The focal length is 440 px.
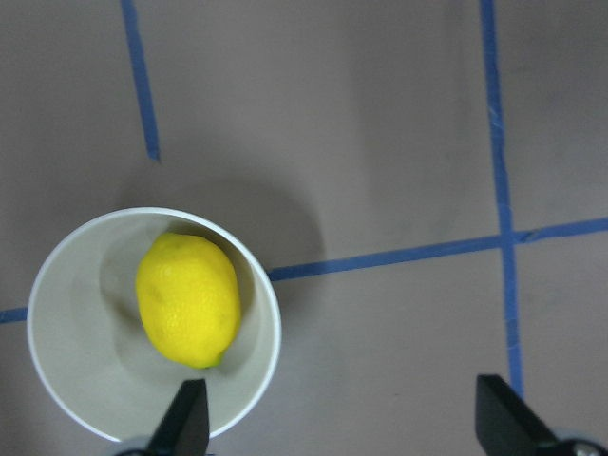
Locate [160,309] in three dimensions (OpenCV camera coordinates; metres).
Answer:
(-0.093, 0.052, 0.272)

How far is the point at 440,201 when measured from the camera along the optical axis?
32.0 centimetres

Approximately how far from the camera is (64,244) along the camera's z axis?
25.0 centimetres

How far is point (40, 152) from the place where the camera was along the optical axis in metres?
0.313

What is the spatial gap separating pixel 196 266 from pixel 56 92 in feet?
0.532

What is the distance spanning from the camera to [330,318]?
13.09 inches

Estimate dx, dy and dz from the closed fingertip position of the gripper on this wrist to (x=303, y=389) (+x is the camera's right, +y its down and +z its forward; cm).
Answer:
(-1.6, 6.7, 18.1)

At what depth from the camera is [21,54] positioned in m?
0.302

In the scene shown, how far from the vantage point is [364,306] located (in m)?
0.331

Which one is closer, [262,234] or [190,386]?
[190,386]

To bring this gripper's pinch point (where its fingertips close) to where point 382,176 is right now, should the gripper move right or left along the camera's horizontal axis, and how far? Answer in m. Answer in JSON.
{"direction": "right", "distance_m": 0.041}

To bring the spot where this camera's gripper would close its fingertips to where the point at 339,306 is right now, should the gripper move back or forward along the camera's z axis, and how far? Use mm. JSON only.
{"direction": "forward", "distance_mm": 171}

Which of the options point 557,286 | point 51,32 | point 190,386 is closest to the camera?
point 190,386

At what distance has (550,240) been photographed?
324 millimetres

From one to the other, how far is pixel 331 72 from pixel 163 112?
0.395 feet

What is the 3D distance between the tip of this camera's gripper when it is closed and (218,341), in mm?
143

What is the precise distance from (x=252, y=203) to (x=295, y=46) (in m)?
0.114

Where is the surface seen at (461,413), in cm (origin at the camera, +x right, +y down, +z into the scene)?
(11.9, 14.8, 34.4)

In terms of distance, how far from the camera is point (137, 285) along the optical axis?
10.89 inches

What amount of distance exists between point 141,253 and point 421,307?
0.209 meters

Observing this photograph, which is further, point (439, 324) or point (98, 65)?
point (439, 324)

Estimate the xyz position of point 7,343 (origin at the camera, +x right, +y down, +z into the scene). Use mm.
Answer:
(-233, 91, 336)

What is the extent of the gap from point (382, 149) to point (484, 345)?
0.555ft

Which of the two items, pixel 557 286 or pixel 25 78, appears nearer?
pixel 25 78

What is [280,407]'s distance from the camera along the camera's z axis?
13.52 inches

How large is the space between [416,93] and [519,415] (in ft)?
0.782

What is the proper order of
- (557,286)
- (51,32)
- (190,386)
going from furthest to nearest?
1. (557,286)
2. (51,32)
3. (190,386)
